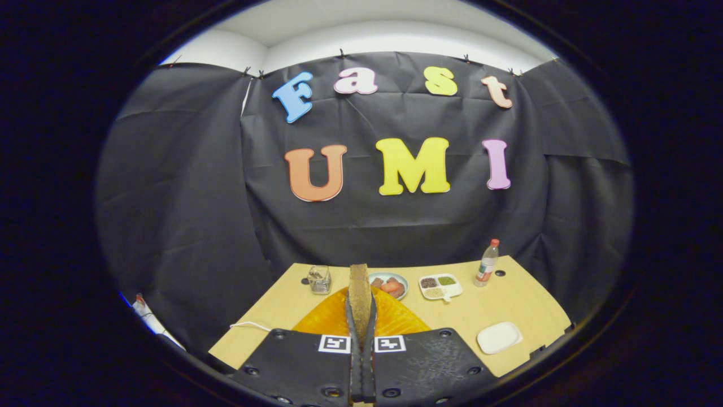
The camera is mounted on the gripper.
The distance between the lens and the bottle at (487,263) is 543 mm.
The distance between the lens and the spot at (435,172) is 841 mm.
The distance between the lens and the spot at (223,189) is 678 mm.
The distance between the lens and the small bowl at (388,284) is 639 mm.
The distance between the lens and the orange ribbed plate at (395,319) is 86 mm.
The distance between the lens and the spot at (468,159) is 804 mm.
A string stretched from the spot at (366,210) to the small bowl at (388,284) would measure 425 mm.
